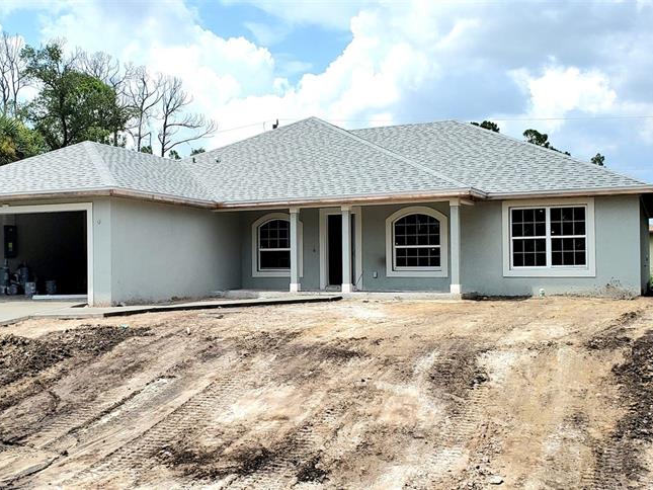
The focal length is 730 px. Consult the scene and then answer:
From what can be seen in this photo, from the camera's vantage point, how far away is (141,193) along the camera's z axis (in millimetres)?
15618

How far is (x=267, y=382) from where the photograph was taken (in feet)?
29.4

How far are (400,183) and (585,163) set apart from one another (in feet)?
15.3

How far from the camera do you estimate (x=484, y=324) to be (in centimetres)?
1241

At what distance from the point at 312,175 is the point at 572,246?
6.68 meters

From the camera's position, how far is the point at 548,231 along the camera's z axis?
1759 cm

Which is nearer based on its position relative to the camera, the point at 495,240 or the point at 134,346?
the point at 134,346

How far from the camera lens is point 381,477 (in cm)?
611

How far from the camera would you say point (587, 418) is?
7410 mm

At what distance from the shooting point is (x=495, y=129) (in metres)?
38.0

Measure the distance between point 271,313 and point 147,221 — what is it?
159 inches

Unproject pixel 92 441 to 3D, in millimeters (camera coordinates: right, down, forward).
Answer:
(-2396, 2020, 7276)

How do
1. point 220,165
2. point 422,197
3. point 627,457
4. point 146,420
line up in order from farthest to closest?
1. point 220,165
2. point 422,197
3. point 146,420
4. point 627,457

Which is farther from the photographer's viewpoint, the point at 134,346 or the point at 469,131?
the point at 469,131

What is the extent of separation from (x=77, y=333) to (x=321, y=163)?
32.7 ft

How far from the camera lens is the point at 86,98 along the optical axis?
35987mm

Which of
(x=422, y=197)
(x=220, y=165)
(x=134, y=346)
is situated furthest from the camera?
(x=220, y=165)

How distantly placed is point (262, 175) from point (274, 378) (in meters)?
11.7

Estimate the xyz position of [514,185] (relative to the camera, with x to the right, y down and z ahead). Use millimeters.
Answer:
(4504, -1424, 17834)

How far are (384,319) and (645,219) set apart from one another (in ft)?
38.6

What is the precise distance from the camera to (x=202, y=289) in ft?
60.4

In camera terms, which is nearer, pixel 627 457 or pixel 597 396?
pixel 627 457

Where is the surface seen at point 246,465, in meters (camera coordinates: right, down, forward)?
(-0.72, 1.97, 6.47)
